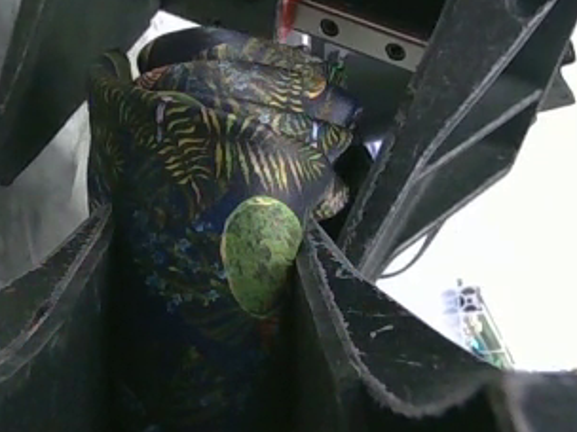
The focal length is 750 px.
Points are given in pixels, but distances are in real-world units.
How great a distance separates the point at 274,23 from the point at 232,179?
0.104 meters

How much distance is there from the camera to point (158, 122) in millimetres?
116

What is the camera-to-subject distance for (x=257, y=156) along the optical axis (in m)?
0.115

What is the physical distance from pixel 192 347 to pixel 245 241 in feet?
0.061

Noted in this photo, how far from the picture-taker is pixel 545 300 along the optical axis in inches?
40.63

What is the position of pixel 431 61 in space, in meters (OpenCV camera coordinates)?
(0.028, -0.030, 0.145)

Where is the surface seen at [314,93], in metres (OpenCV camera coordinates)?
(0.005, -0.023, 0.136)

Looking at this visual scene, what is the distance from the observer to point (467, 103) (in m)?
0.146

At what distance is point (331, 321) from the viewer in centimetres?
9.3

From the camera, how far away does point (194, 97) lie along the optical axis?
4.68 inches

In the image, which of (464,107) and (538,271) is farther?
(538,271)

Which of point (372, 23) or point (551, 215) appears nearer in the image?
point (372, 23)

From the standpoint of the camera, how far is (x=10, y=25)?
205 mm

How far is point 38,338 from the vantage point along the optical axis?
84 millimetres

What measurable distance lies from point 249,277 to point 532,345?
39.82 inches

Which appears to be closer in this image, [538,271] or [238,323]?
[238,323]

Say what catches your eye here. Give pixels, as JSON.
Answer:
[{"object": "coiled tie", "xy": [205, 400]}]

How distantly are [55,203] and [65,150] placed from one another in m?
0.018
